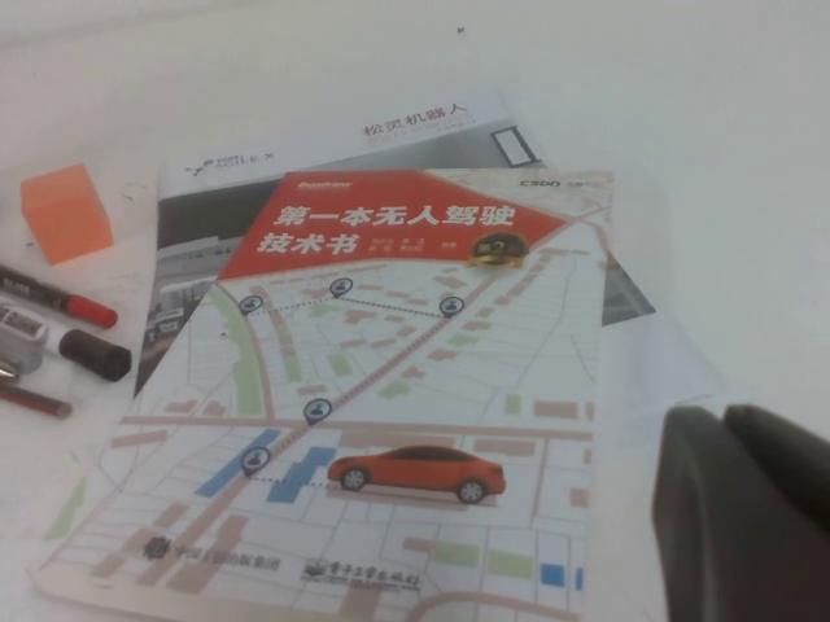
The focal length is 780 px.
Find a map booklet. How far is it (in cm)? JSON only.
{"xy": [355, 441], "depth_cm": 27.7}
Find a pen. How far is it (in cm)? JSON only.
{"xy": [79, 307], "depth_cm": 39.3}
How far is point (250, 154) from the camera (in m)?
0.492
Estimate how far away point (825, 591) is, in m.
0.068
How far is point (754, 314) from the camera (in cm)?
32.0
